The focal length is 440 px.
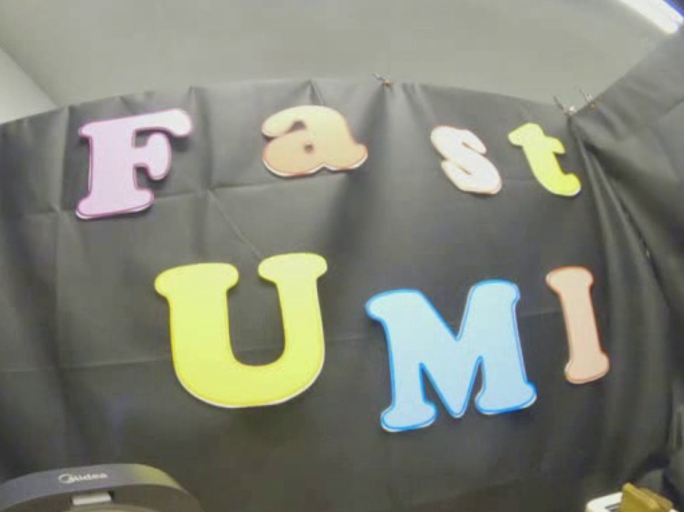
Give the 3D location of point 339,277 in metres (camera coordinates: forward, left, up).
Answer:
(0.897, 0.005, -0.050)

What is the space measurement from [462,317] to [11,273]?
102.5 centimetres

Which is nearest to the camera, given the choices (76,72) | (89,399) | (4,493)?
(4,493)

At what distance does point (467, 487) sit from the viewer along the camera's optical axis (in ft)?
2.458

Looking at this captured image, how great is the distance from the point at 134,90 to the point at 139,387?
3035 mm

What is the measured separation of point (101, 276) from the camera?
801 mm

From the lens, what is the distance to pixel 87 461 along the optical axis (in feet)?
2.020

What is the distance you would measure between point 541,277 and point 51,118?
56.53 inches

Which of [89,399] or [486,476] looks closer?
[89,399]

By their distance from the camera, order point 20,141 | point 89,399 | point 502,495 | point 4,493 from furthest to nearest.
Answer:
point 20,141 > point 502,495 > point 89,399 > point 4,493

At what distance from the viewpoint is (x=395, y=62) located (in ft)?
9.130

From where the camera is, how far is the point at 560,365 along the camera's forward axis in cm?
90.6

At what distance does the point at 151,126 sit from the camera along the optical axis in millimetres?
1027

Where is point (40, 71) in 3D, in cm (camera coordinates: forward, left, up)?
(239.4, 202.5, 177.5)

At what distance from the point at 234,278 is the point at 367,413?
0.402m

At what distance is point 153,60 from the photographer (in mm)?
2600

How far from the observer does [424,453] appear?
30.07 inches

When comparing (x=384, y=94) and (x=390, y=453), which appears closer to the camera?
(x=390, y=453)

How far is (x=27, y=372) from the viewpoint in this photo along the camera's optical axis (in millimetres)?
666

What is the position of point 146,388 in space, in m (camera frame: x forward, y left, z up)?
(0.711, 0.366, -0.284)

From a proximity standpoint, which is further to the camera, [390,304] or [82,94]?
[82,94]

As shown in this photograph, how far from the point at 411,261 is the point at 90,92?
3.141m

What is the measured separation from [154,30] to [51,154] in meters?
2.018
